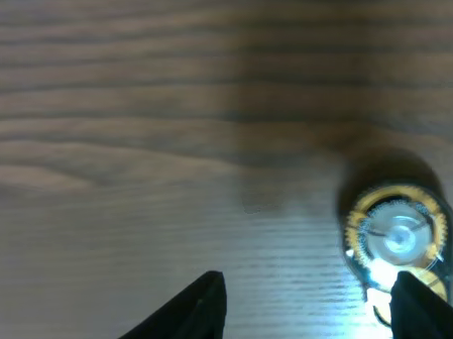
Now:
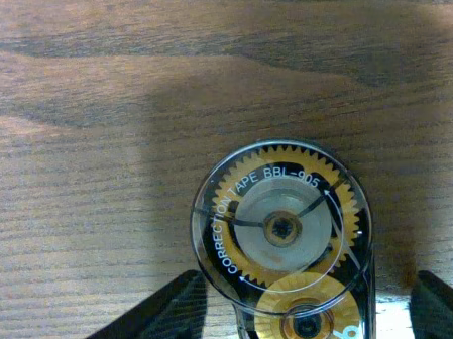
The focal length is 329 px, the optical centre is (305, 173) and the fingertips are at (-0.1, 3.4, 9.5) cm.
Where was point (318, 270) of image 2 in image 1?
[420, 266]
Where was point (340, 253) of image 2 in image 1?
[435, 257]
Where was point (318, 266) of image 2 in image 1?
[420, 264]
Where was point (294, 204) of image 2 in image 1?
[408, 223]
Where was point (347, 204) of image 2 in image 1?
[439, 226]
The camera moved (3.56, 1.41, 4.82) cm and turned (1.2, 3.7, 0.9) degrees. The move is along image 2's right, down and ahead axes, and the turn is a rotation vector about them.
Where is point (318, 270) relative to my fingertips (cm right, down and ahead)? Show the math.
Match in image 1: (420, 266)
Lens distortion: small
Corrected for the turn = (420, 266) rotated by (-1.2, -3.7, -0.9) degrees = (399, 270)
Disparity in x = 399 - 318 = 81 px
Pixels from centre = 399 - 305 = 94 px
Depth = (focal length * move right - pixels from centre * move ahead) / disparity = (329 * 3.56 - 94 * 4.82) / 81 = (1171.24 - 453.08) / 81 = 718.16 / 81 = 8.9 cm
Right of the camera = (x - centre x) * depth / focal length = (318 - 305) * 8.9 / 329 = 0.4 cm
Down from the camera = (y - centre y) * depth / focal length = (270 - 173) * 8.9 / 329 = 2.6 cm
From the fingertips = (right, down, depth) - fingertips = (0.4, 2.6, 8.9) - (-0.1, 3.4, 9.5) = (0.5, -0.8, -0.6) cm
Would the fingertips close on that exact spot? yes
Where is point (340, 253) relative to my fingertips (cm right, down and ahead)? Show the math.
Match in image 1: (435, 257)
Lens distortion: small
Corrected for the turn = (435, 257) rotated by (-1.2, -3.7, -0.9) degrees = (413, 260)
Disparity in x = 413 - 340 = 73 px
Pixels from centre = 413 - 305 = 108 px
Depth = (focal length * move right - pixels from centre * move ahead) / disparity = (329 * 3.56 - 108 * 4.82) / 73 = (1171.24 - 520.56) / 73 = 650.68 / 73 = 8.9 cm
Right of the camera = (x - centre x) * depth / focal length = (340 - 305) * 8.9 / 329 = 0.9 cm
Down from the camera = (y - centre y) * depth / focal length = (253 - 173) * 8.9 / 329 = 2.2 cm
From the fingertips = (right, down, depth) - fingertips = (0.9, 2.2, 8.9) - (-0.1, 3.4, 9.5) = (1.0, -1.2, -0.6) cm
Would the fingertips close on that exact spot? maybe
